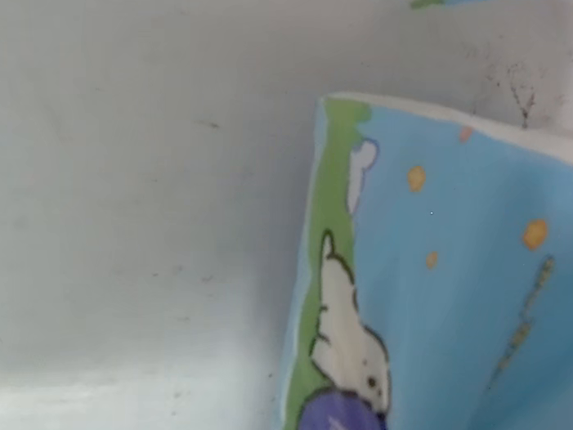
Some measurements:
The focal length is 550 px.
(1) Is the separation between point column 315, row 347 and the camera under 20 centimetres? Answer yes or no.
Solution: Yes.
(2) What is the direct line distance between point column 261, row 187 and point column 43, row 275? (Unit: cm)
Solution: Somewhere around 4.8 centimetres.
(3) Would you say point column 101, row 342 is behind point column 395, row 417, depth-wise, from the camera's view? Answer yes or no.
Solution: Yes.
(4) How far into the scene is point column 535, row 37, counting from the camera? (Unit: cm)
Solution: Estimated at 15.7 centimetres.
